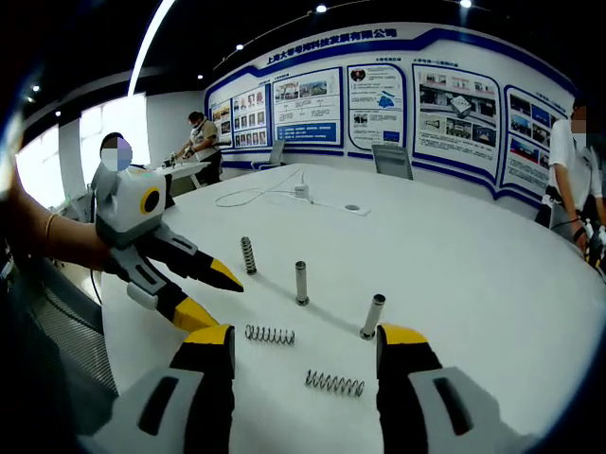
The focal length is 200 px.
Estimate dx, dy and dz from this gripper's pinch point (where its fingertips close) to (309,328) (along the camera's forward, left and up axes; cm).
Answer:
(7.8, 0.1, -4.4)

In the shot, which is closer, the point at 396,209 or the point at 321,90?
the point at 396,209

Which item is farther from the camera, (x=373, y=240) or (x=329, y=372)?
(x=373, y=240)

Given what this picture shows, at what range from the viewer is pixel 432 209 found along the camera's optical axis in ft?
1.749

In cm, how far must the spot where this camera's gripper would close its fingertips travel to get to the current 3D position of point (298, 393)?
8.1

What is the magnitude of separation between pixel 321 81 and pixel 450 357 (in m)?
2.769

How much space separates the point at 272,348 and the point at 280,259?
0.165m

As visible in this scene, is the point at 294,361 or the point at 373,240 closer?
the point at 294,361

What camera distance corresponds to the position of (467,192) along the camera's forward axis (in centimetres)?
154.1

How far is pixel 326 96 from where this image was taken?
2052 mm

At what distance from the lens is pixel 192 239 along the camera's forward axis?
38.7cm

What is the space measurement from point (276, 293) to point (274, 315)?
0.125 feet

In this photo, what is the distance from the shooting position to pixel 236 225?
448mm

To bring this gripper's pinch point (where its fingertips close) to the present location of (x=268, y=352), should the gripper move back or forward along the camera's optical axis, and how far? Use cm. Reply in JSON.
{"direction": "forward", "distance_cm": 4.9}

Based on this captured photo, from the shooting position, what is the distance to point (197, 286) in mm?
259

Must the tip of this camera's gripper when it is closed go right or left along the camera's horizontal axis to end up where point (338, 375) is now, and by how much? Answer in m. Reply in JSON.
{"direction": "right", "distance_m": 0.026}

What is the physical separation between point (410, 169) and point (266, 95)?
2.501m

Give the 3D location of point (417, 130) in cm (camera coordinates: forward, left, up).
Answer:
(162.3, -114.1, 107.3)

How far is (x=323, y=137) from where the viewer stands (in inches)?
93.27

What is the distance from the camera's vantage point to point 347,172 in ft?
3.283

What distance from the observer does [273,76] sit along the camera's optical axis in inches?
91.53

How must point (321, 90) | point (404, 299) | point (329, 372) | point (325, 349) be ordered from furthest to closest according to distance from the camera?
point (321, 90) > point (404, 299) > point (325, 349) > point (329, 372)

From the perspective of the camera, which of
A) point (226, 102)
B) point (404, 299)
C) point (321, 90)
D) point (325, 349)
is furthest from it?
point (226, 102)

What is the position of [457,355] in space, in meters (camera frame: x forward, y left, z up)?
(0.140, -0.167, -0.134)

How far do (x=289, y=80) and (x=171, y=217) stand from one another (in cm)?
274.4

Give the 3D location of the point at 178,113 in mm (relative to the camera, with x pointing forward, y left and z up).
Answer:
(3253, 2946, 2760)

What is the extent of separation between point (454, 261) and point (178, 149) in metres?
5.043
